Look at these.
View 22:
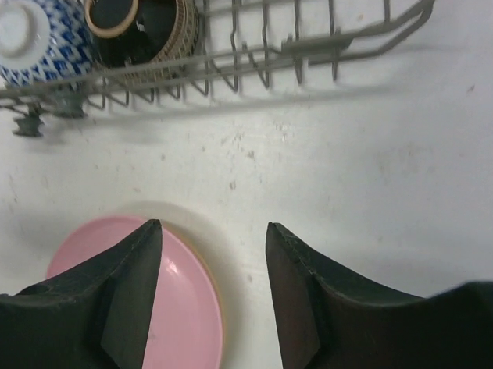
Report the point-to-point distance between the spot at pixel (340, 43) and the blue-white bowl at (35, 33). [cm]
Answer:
about 27.2cm
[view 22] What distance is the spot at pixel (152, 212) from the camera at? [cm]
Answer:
about 34.0cm
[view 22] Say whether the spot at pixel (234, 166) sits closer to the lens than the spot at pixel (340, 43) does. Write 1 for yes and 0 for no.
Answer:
0
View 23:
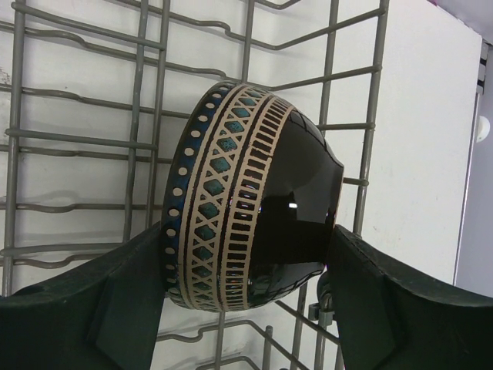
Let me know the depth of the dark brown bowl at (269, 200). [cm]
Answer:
about 11.4cm
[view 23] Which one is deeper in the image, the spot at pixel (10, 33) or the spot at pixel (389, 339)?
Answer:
the spot at pixel (10, 33)
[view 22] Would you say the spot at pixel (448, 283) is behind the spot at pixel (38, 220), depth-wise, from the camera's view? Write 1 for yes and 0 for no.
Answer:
0
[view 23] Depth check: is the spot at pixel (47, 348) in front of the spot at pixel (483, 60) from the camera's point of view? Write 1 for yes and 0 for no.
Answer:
1
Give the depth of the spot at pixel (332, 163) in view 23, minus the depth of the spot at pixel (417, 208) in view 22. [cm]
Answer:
-15.1cm
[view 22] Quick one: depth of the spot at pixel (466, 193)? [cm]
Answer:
about 27.8cm
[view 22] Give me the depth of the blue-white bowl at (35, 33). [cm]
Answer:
about 29.9cm
